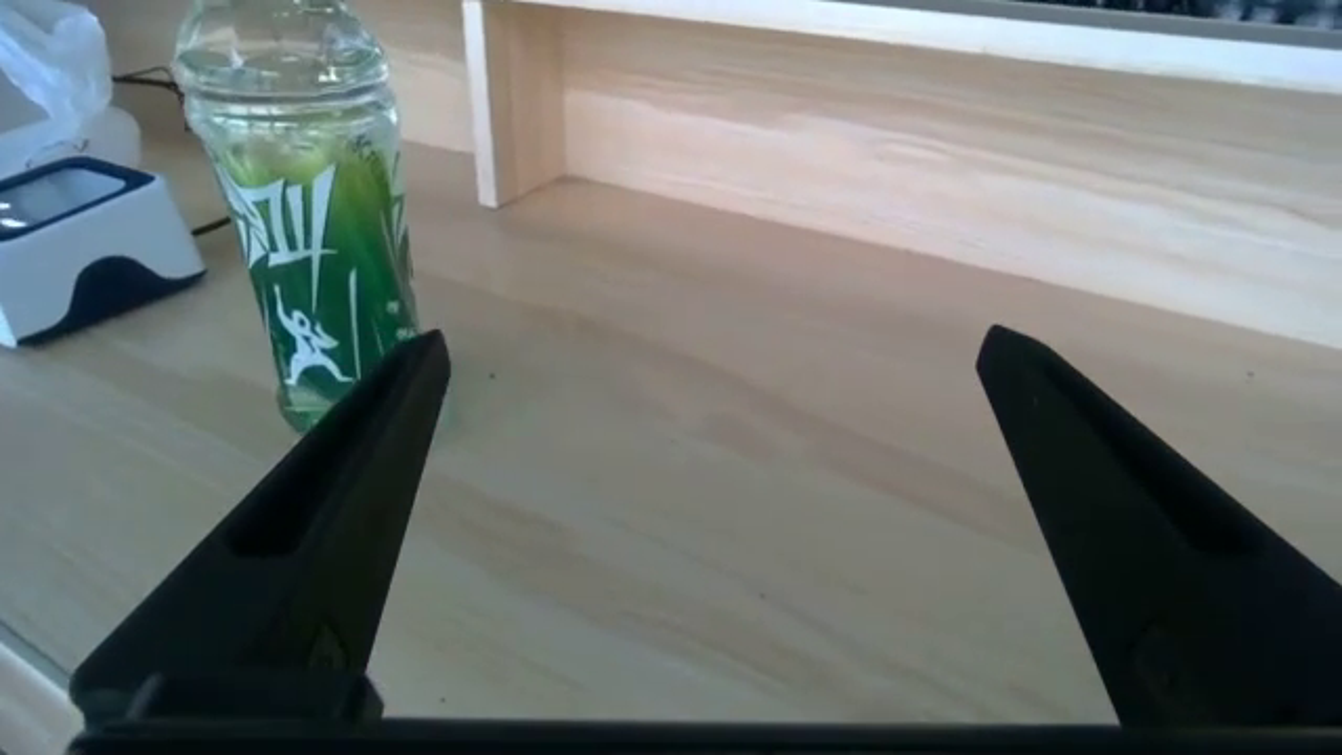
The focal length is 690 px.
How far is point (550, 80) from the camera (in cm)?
56.5
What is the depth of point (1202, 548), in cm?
7.9
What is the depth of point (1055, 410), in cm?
10.0
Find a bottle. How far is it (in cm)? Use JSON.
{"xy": [282, 61], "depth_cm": 20.5}
